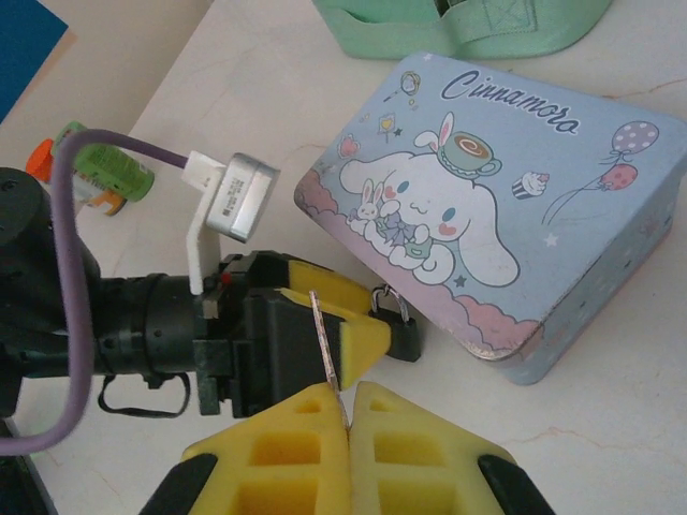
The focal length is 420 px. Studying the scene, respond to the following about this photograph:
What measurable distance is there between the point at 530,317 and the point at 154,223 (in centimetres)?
46.4

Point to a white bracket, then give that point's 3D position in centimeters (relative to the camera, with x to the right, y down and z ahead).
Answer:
[195,252], at (-7.4, -0.2, 21.5)

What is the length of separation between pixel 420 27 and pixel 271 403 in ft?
0.959

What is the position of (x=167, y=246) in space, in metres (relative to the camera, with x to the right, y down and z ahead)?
(-0.195, -0.013, 0.474)

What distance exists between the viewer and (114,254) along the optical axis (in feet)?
1.753

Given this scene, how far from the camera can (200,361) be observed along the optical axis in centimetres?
20.2

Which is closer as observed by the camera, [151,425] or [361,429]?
[361,429]

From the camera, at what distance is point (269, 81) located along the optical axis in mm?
506

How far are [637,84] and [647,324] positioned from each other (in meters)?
0.157

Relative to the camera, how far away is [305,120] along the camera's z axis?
0.433 meters

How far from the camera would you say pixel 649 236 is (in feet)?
0.645

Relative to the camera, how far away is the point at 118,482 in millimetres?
360

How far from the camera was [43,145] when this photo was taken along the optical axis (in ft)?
1.686

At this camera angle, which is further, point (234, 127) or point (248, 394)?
point (234, 127)

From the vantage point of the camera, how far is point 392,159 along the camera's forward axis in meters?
0.246

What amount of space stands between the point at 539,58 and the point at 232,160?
0.806 ft

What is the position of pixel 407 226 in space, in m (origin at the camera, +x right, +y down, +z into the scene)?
(0.034, -0.016, 0.221)

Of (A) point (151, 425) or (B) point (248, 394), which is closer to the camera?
(B) point (248, 394)
